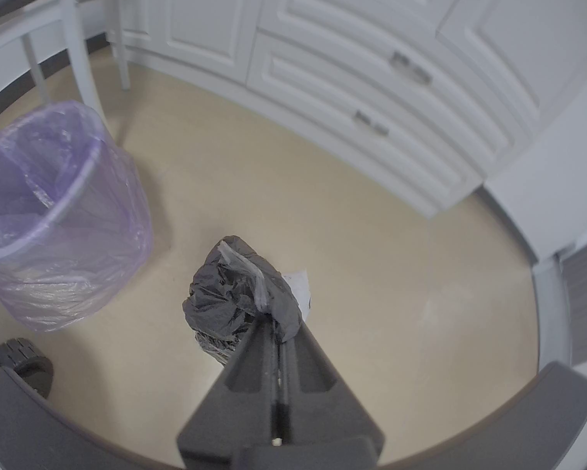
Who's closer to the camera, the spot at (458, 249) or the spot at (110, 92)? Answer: The spot at (110, 92)
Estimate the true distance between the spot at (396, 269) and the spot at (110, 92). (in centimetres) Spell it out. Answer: One hundred twelve centimetres
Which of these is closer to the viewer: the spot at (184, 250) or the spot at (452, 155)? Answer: The spot at (184, 250)
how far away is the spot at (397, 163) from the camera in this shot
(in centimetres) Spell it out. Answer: Fifty-six centimetres
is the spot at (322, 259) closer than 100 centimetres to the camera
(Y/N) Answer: Y
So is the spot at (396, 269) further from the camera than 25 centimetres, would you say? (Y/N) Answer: Y
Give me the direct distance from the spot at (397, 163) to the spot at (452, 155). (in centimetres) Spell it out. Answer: Seventeen centimetres
